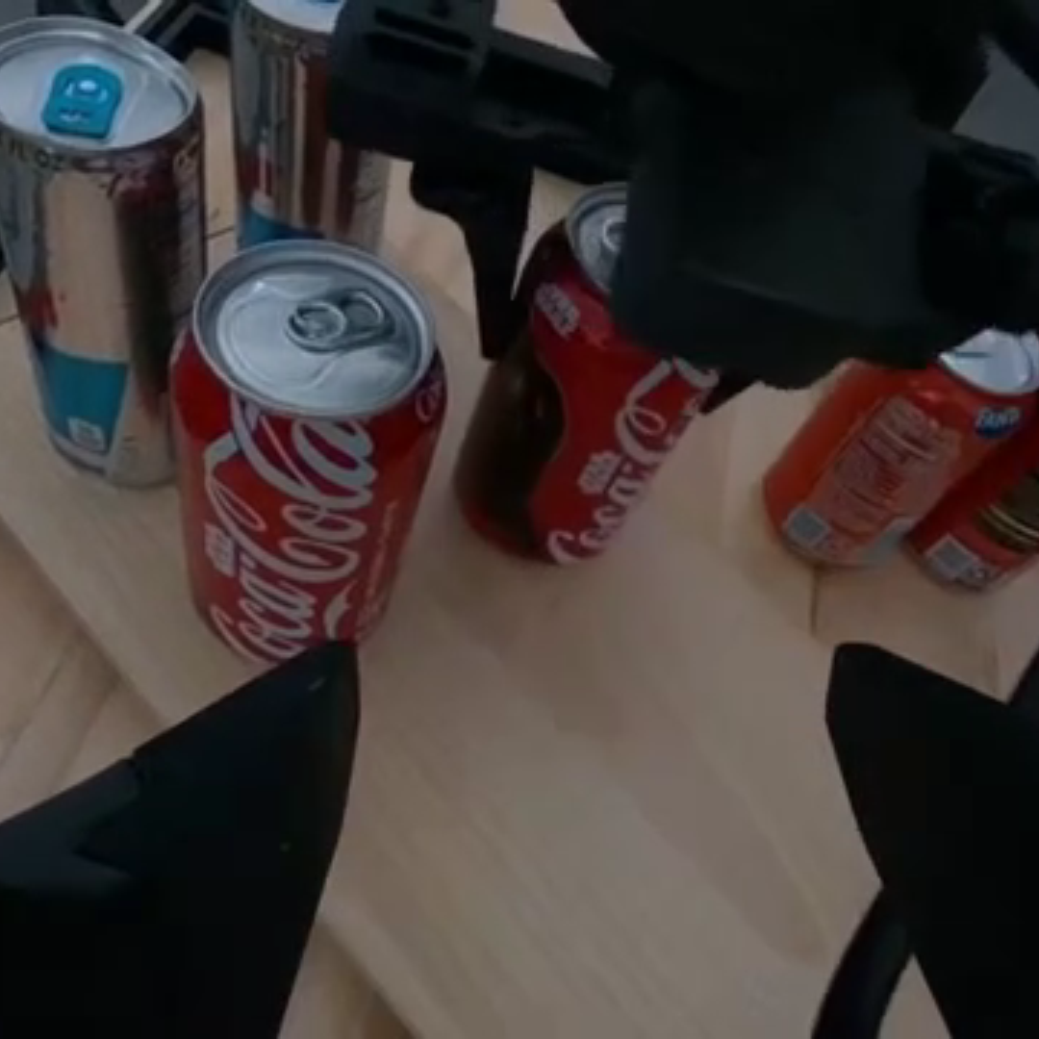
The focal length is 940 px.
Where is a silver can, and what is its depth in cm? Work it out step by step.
Location: (85, 102)
Endpoints: (9, 268), (205, 229)
Apparent size = sqrt((205 - 9)**2 + (268 - 229)**2) = 200 px
Real size ~ 5.0 cm
Distance from the camera = focal length * real size / apparent size = 940 * 5.0 / 200 = 23.5 cm
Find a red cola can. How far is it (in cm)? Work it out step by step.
Location: (590, 402)
Endpoints: (508, 348), (696, 415)
Apparent size = sqrt((696 - 508)**2 + (415 - 348)**2) = 200 px
Real size ~ 5.9 cm
Distance from the camera = focal length * real size / apparent size = 940 * 5.9 / 200 = 27.7 cm
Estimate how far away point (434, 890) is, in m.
0.272
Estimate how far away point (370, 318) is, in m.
0.221
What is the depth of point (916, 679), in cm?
9.3
